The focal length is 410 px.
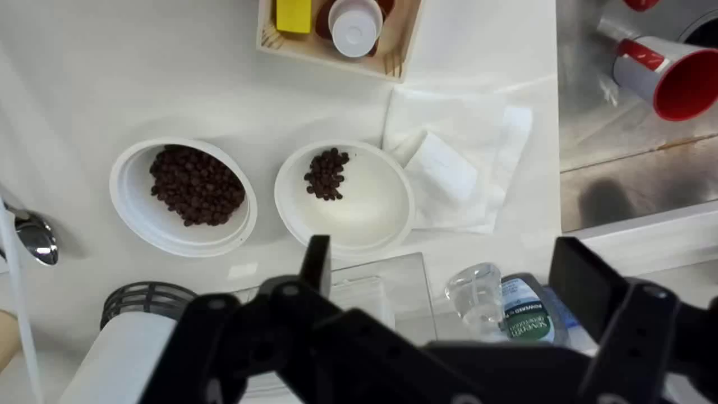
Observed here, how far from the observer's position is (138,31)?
405 mm

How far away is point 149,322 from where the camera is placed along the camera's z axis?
21.71 inches

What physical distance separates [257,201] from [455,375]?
46.8 centimetres

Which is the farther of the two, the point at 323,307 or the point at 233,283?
the point at 233,283

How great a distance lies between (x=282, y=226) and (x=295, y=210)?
0.051 m

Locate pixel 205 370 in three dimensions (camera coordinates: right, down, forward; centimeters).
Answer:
(-3.2, 3.4, 8.5)

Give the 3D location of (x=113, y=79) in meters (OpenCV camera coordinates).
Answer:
(-0.259, -0.130, 0.431)

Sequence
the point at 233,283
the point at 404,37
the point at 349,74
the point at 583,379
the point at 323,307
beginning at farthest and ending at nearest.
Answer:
the point at 233,283, the point at 349,74, the point at 404,37, the point at 323,307, the point at 583,379

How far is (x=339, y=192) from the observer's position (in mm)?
502

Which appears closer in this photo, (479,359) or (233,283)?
(479,359)

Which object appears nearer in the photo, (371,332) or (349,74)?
(371,332)

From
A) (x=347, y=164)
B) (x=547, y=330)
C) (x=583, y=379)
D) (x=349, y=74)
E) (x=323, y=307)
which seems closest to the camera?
(x=583, y=379)

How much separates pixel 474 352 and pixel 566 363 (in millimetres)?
19

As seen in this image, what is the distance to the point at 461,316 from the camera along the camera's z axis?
583 millimetres

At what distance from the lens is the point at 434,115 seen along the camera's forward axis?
45.1 centimetres

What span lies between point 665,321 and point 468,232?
17.95 inches

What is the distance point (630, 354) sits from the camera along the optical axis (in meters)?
0.084

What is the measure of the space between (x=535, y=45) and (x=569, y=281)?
0.342 m

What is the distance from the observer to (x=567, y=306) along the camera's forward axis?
0.482 ft

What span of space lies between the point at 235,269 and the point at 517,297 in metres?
0.393

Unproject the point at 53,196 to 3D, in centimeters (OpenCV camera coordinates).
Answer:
(-38.2, -0.9, 51.2)

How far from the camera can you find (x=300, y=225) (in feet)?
1.652

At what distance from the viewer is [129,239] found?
551mm
